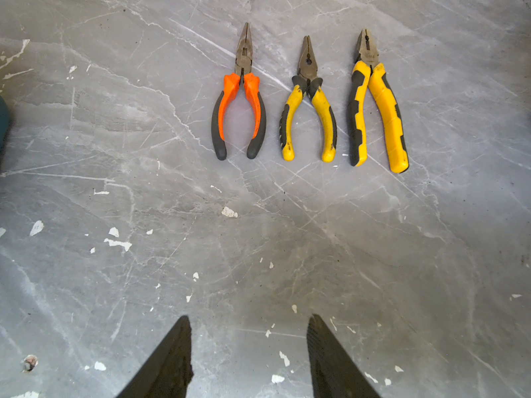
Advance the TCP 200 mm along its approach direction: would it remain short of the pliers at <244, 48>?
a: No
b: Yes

b

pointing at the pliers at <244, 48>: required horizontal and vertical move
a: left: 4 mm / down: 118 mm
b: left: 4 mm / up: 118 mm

b

